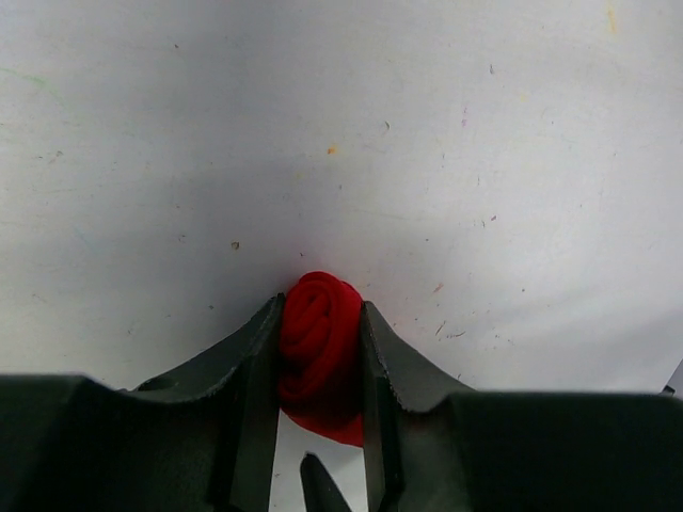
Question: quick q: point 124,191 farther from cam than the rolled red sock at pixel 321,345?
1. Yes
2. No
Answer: 2

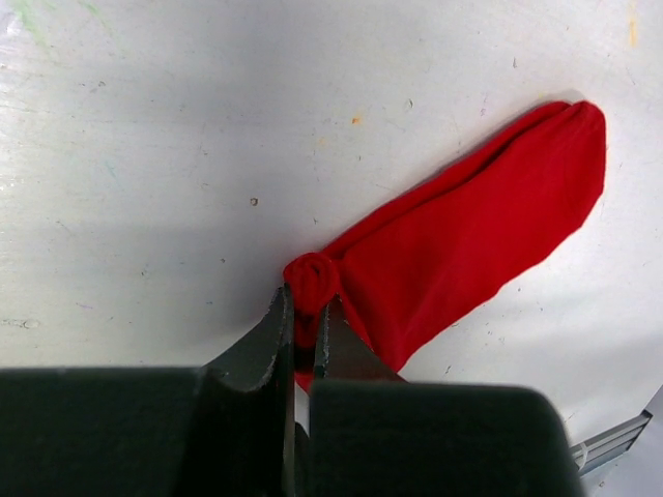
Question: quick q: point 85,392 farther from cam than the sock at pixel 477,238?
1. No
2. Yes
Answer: 1

